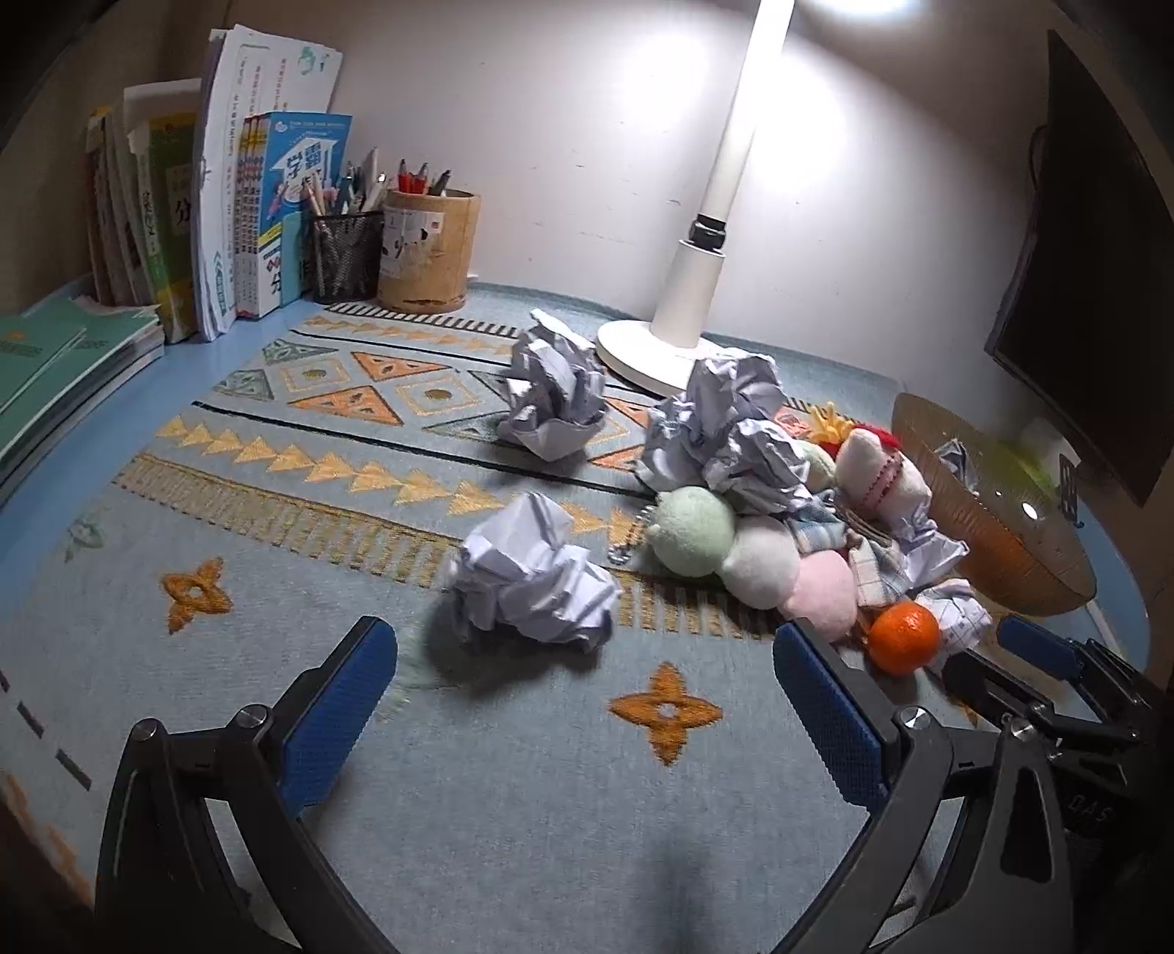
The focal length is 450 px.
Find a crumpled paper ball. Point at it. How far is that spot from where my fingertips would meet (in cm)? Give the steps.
Where the fingertips would meet: at (581, 607), depth ≈ 13.1 cm
Crumpled paper ball: at (536, 580), depth ≈ 13.8 cm
Ahead = object depth - fingertip depth = 13.8 - 13.1 = 0.7 cm
Right of the fingertips ≈ -1.4 cm
Down from the fingertips ≈ -0.7 cm
Distance = √(ahead² + right² + down²) = √(0.7² + (-1.4)² + (-0.7)²) = 1.7 cm
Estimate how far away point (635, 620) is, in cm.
18.6
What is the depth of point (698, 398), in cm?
22.2
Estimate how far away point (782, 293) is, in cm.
44.6
